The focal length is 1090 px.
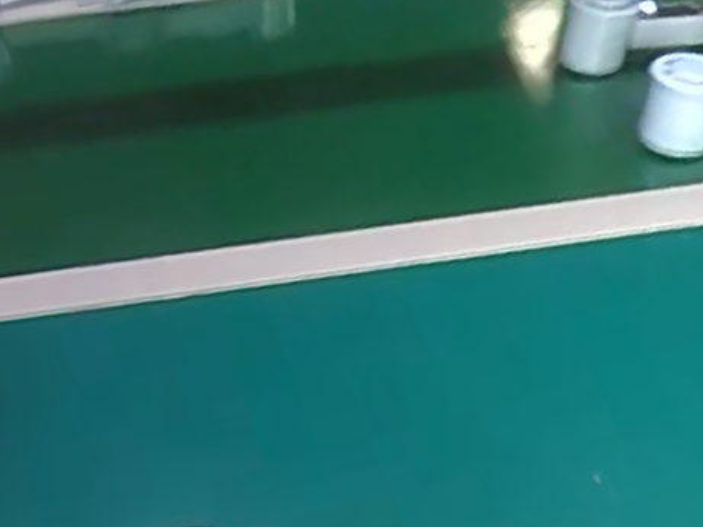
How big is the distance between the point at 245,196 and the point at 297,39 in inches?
10.59

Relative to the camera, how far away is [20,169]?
0.86m

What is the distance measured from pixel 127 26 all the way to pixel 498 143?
1.298ft

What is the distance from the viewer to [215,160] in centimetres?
86.5

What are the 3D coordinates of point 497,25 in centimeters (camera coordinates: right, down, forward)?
(14.6, -24.1, 111.3)

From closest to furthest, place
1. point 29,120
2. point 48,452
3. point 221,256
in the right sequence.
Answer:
1. point 48,452
2. point 221,256
3. point 29,120

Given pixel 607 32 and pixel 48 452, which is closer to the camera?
pixel 48 452

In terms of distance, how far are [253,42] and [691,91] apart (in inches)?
17.49

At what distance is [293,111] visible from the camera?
86.1cm

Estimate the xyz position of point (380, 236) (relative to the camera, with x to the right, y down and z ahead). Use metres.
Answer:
(0.020, -0.018, 0.749)

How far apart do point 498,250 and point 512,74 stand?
0.21 meters

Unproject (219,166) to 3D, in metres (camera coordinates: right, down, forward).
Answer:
(-0.106, -0.078, 0.865)

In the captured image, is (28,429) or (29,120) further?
(29,120)

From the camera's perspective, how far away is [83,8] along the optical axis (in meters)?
1.02

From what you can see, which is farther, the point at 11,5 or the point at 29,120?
the point at 11,5

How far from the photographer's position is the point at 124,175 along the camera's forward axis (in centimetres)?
86.6

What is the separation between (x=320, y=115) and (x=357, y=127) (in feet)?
0.10

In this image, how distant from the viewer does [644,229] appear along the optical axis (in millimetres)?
755

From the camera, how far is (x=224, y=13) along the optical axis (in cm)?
104.9

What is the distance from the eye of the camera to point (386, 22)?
1.09 metres

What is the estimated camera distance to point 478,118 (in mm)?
893

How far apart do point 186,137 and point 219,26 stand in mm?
239

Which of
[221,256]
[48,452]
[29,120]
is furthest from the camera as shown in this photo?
[29,120]
